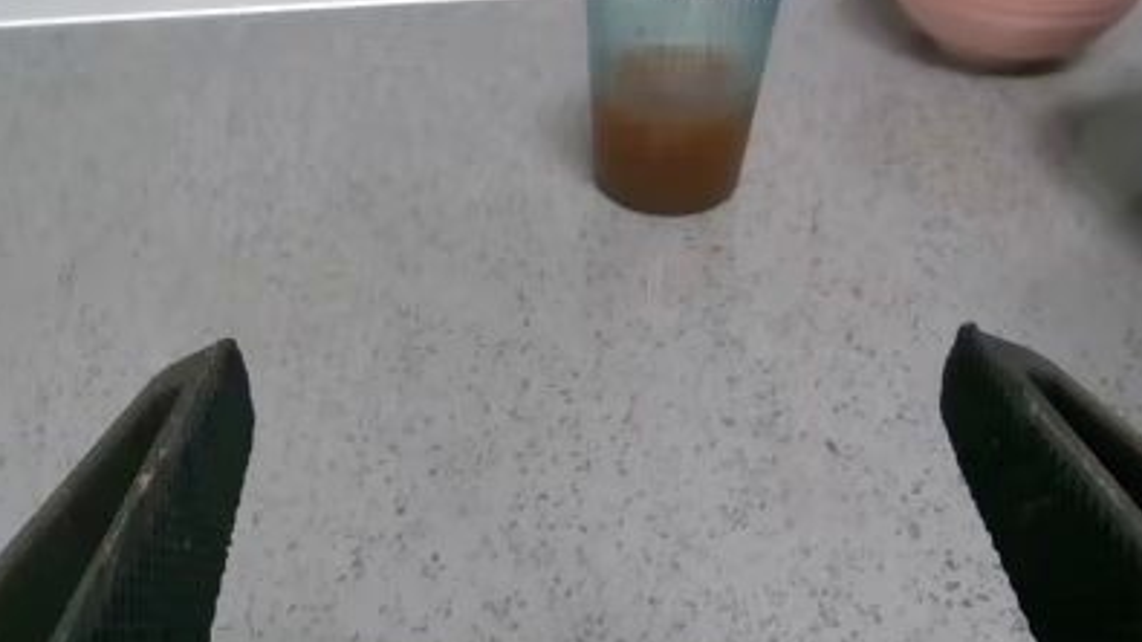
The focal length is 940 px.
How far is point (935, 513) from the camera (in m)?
0.316
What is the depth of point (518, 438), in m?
0.346
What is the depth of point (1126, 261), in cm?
40.7
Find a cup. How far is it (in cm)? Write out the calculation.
Pixel: (672, 30)
Opposite edges: (591, 66), (761, 66)
Size in the image = 761 - 591 = 170 px
Actual size ≈ 7.1 cm
Distance from the camera = focal length × actual size / size in the image = 940 × 7.1 / 170 = 39.3 cm
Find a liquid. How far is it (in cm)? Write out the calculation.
Pixel: (672, 108)
Opposite edges: (594, 133), (747, 133)
Size in the image = 747 - 594 = 153 px
Actual size ≈ 6.8 cm
Distance from the camera = focal length × actual size / size in the image = 940 × 6.8 / 153 = 41.8 cm
